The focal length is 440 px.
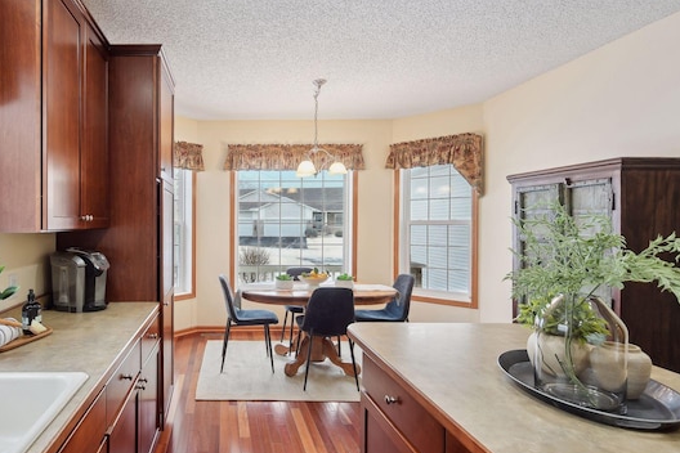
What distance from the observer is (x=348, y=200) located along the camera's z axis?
5.55 m

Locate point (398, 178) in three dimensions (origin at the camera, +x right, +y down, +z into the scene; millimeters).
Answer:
(703, -583, 5424)

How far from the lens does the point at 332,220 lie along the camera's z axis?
5.57 metres

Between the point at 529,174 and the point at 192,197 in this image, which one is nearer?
the point at 529,174

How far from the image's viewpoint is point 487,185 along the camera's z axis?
15.6 ft

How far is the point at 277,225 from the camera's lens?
5510mm

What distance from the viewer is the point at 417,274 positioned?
537 centimetres

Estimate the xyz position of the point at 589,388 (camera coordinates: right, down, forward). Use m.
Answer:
(0.62, 0.40, 1.13)

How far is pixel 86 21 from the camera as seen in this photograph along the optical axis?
7.08 ft

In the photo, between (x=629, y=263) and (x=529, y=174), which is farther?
(x=529, y=174)

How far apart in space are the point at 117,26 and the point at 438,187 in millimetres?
3588

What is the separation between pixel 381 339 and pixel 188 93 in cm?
353

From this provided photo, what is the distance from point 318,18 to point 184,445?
2.78 m

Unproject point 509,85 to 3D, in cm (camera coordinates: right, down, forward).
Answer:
(157, -131, 424)

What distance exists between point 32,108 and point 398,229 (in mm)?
4243

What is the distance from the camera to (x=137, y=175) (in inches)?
101

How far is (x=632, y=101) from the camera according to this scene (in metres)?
3.12

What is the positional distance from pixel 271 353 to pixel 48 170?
9.30ft

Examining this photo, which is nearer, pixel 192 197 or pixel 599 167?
pixel 599 167

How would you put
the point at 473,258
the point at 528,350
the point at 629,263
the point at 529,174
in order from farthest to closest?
the point at 473,258 > the point at 529,174 > the point at 528,350 > the point at 629,263

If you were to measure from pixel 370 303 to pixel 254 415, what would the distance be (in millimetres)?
1362

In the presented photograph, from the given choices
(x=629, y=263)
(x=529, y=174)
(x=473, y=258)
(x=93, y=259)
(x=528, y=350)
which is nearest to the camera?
(x=629, y=263)

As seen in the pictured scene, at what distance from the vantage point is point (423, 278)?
17.5 ft
